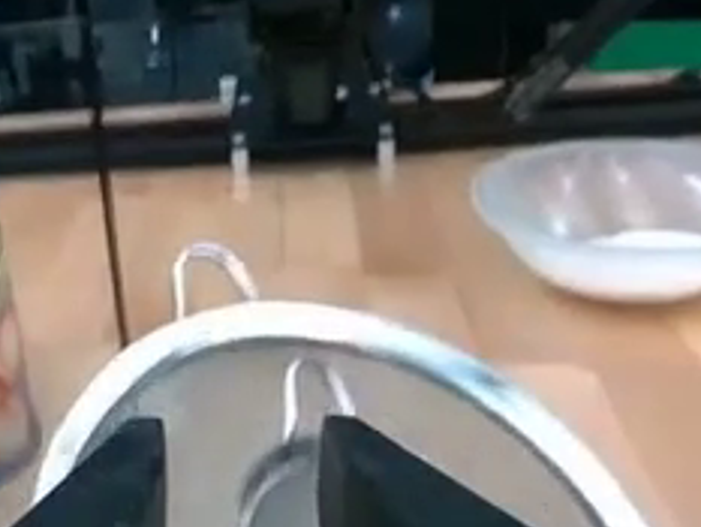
**How far away from the viewer does point column 215, row 115 sit?**
32.2 inches

**How far away does point column 266, row 374 sit from the point where this was shot?**
12.4 inches

**Which of these is closer to the viewer: point column 521, row 124 or point column 543, row 417?**
point column 543, row 417

